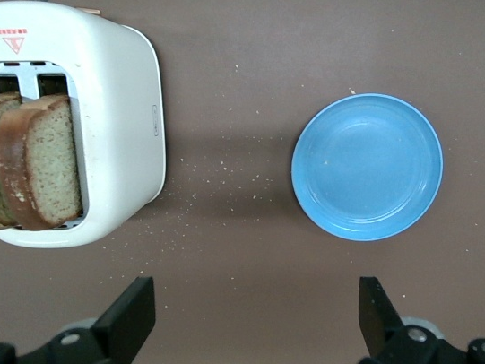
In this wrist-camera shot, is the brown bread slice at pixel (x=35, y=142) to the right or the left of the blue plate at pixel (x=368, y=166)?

Left.

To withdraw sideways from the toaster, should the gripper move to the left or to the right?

Right.

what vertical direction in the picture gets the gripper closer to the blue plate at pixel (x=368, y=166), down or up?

Up.

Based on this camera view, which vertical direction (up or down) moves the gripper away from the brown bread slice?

Down.

